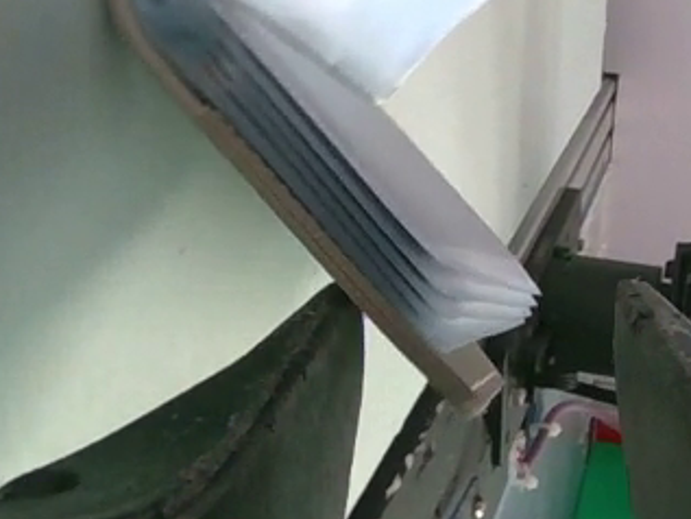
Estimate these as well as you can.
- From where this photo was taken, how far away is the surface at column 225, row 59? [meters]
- Roughly 0.138m from the viewpoint.
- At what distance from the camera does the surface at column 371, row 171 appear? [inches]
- Roughly 5.3in.
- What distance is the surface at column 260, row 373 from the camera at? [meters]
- Somewhere near 0.107m.
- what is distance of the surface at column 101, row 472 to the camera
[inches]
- Somewhere near 3.2in.
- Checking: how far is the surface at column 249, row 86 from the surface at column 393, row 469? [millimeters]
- Close to 205mm.
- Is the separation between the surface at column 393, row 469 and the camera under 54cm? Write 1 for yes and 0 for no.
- 1
